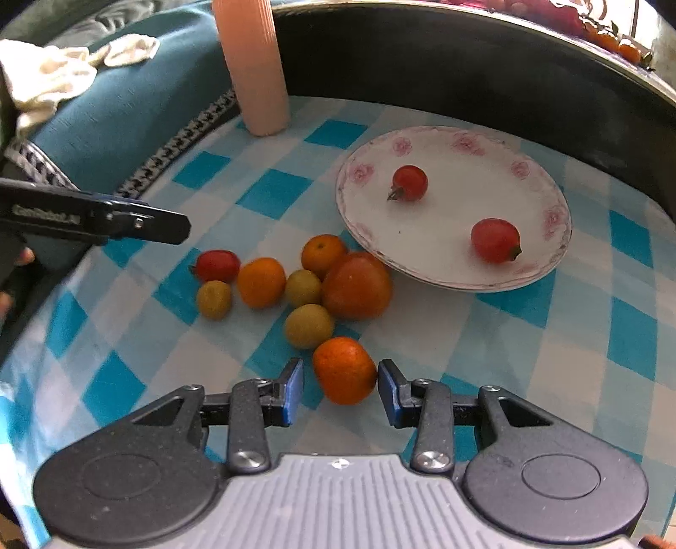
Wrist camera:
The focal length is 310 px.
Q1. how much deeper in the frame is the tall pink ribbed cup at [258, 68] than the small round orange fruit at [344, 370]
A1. 12.7 cm.

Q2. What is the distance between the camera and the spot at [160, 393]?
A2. 18.7 cm.

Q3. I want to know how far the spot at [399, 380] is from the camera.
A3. 10.8 cm.

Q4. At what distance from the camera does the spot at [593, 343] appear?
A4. 16.5 cm.

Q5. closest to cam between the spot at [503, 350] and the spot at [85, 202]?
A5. The spot at [85, 202].

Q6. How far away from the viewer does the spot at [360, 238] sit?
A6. 19.4 cm.

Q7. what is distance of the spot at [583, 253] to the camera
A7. 20.4 cm.

